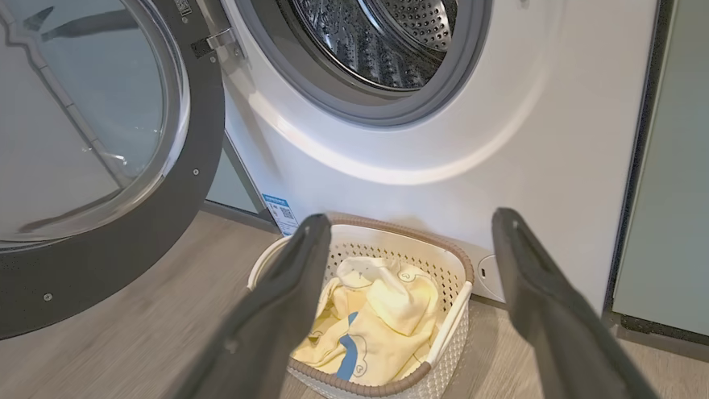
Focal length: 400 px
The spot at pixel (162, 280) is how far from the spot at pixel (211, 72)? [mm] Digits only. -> 551
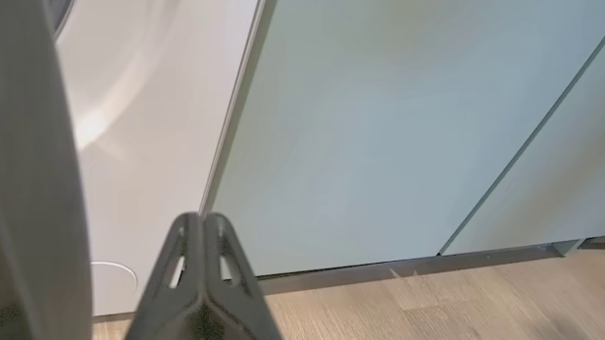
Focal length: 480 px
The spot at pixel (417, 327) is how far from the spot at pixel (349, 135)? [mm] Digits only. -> 419
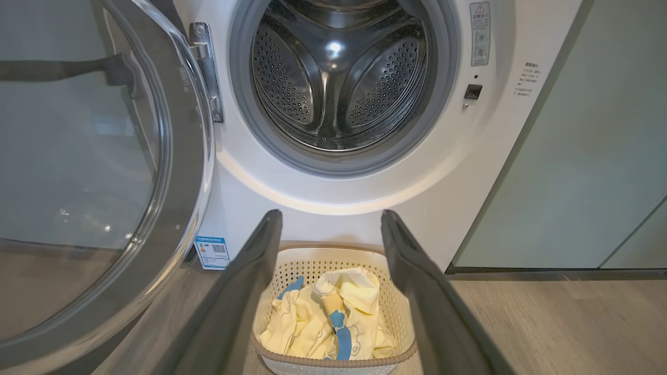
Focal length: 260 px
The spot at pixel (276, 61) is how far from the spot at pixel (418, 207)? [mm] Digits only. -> 358
